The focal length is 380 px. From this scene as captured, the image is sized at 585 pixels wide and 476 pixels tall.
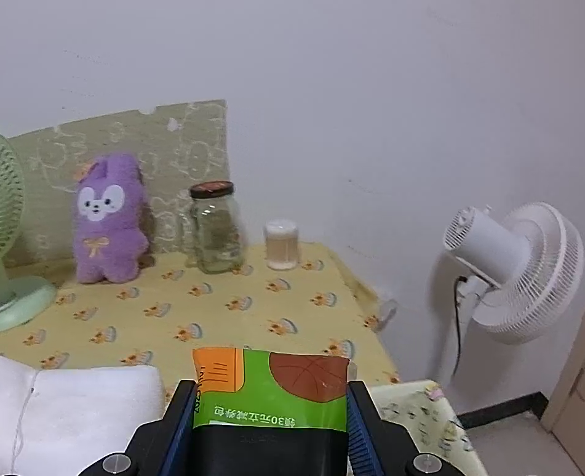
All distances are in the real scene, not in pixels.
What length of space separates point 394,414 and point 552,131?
2.828ft

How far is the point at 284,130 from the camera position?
0.673m

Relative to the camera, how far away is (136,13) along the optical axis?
0.552 meters

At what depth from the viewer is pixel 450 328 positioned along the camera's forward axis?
72.2 centimetres

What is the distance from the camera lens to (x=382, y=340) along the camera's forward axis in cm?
86.4

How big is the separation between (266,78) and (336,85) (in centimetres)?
12.7

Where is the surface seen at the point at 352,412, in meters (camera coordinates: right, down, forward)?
(0.017, 0.048, 0.097)

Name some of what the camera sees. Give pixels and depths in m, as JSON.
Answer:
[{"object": "white pack", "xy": [53, 426], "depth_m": 0.105}, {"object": "white floor fan", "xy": [514, 271], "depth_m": 0.615}]

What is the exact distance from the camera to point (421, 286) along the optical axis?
2.719ft

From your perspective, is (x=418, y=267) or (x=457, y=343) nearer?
(x=457, y=343)

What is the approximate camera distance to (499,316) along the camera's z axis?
613 mm

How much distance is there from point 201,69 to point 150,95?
0.101m

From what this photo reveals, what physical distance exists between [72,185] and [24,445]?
0.653 m

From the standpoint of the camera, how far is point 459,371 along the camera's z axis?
37.58 inches

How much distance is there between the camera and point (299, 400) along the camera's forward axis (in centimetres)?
10.0

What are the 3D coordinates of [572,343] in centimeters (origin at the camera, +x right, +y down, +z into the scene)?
(94.1, 30.5, 97.3)

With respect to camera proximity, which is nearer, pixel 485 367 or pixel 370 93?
pixel 370 93

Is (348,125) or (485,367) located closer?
(348,125)
